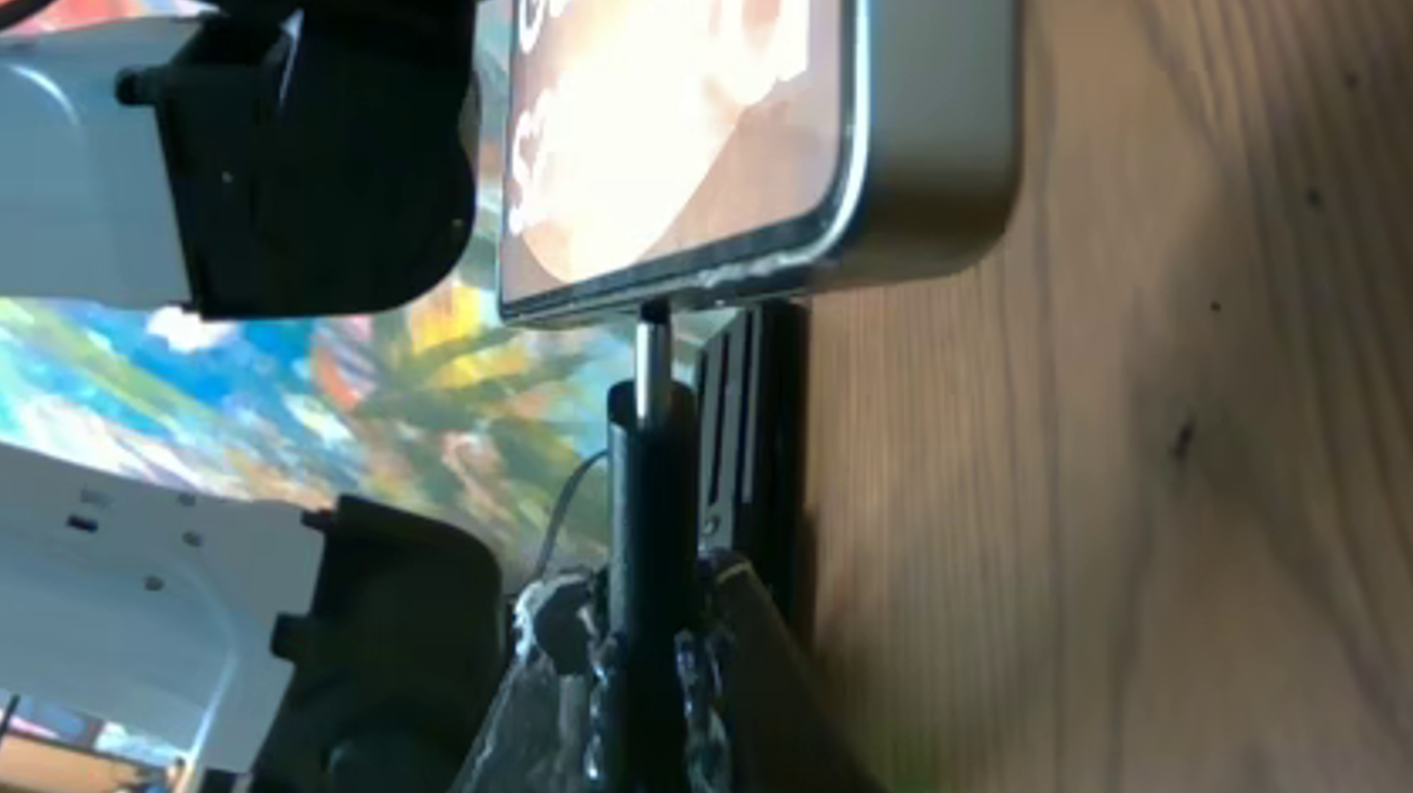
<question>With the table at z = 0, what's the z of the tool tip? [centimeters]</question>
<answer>Approx. 17.6 cm</answer>
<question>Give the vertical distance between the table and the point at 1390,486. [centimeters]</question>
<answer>Approx. 0.0 cm</answer>
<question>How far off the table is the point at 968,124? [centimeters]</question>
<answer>Approx. 19.0 cm</answer>
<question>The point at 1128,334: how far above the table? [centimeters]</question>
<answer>Approx. 0.0 cm</answer>
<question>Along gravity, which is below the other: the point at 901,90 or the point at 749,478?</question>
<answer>The point at 749,478</answer>
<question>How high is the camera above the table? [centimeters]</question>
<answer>Approx. 21.3 cm</answer>
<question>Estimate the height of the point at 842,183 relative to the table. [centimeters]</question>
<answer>Approx. 19.3 cm</answer>
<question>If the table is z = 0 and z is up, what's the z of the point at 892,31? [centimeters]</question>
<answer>Approx. 19.4 cm</answer>
